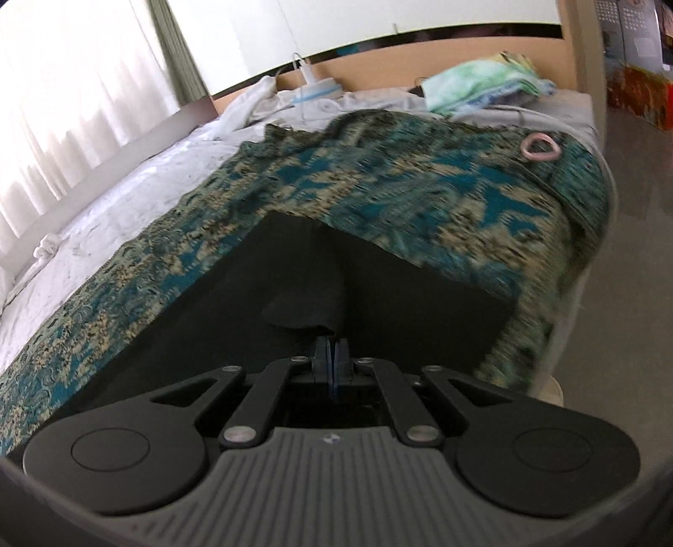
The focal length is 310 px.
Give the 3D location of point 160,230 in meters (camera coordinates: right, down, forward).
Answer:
(-0.299, -0.065, 0.489)

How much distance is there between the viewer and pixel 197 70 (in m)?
1.269

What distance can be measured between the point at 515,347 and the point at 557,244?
0.109 metres

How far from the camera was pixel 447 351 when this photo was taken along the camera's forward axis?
0.160m

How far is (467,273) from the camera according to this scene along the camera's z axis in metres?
0.200

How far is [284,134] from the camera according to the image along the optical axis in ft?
1.790

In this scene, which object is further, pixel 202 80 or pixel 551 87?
pixel 202 80

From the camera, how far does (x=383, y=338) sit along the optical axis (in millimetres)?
170

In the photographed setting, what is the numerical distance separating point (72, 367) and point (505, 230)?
505 millimetres

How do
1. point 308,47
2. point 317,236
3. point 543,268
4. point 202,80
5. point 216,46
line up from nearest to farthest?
point 543,268, point 317,236, point 308,47, point 216,46, point 202,80

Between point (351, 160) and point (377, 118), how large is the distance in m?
0.116

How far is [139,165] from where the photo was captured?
4.469 ft

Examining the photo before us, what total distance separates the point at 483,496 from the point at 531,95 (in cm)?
51.5

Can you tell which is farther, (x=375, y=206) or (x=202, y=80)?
(x=202, y=80)

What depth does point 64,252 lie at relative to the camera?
78.4cm

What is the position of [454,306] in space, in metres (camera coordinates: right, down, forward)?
(0.074, 0.023, 0.178)

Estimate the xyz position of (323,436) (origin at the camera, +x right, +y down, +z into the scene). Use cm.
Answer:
(-0.2, 3.4, 5.7)

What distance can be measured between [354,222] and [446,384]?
22.5 cm

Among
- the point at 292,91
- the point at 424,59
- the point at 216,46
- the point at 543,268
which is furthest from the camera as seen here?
the point at 216,46

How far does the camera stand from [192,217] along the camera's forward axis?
46.3 cm

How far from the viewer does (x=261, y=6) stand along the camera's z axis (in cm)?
74.7

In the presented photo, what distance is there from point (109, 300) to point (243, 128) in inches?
26.44
